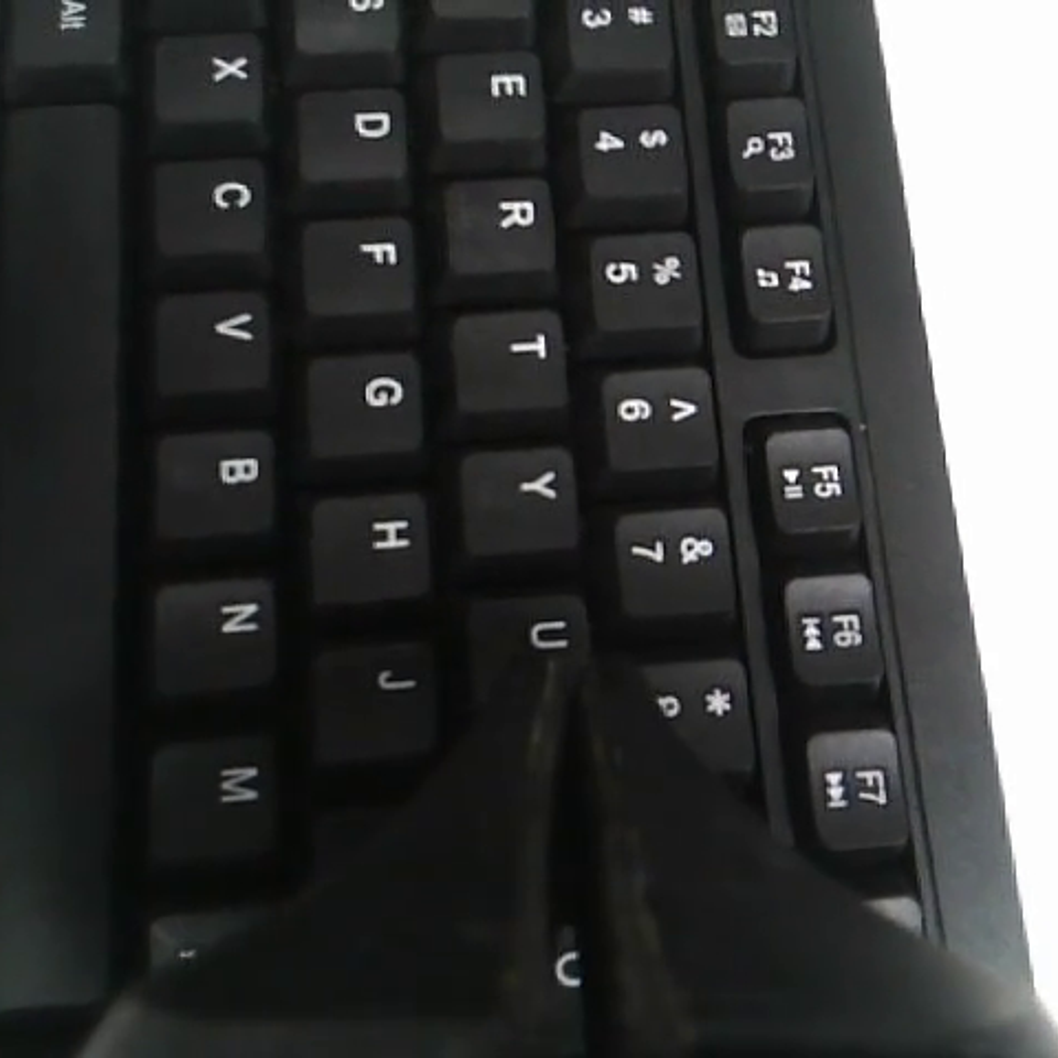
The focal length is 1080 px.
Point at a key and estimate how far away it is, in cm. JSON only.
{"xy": [501, 232], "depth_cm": 14.7}
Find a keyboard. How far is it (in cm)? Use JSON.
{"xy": [340, 353], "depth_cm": 14.4}
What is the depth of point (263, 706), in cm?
13.2
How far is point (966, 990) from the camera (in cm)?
5.5
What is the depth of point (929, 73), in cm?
18.0
